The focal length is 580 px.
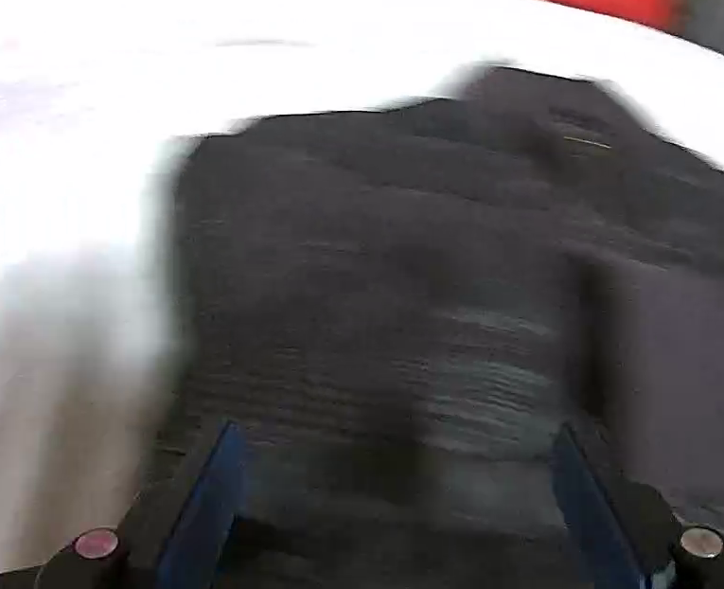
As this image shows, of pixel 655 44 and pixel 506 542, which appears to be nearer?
pixel 506 542

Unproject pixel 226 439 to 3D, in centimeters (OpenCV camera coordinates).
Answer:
(-2.5, 2.7, 10.4)

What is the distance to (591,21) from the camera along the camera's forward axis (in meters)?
0.58

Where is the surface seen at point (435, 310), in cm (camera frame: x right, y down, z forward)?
(3.4, 0.7, 26.4)

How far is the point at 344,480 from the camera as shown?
209 millimetres

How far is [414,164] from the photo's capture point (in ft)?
1.09

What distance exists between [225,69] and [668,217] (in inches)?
13.17

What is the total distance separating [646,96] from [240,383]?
46.7 centimetres

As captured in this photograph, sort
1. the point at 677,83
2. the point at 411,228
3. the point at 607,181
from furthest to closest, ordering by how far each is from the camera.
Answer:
the point at 677,83 → the point at 607,181 → the point at 411,228

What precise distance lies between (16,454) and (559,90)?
43.1cm

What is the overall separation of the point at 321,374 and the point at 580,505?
0.15 metres

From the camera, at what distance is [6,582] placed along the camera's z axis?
6.8 cm

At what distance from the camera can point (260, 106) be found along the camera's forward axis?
1.232 feet

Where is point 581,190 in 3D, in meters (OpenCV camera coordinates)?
(0.137, -0.065, 0.341)

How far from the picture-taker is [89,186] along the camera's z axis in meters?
0.31

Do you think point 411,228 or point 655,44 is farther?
point 655,44

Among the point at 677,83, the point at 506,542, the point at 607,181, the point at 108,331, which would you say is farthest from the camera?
the point at 677,83

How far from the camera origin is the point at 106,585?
6.5cm

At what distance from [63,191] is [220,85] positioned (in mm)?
143

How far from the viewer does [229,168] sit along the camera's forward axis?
294 millimetres

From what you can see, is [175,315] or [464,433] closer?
[464,433]

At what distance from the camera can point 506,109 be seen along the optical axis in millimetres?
381

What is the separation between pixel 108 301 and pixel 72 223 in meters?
0.06
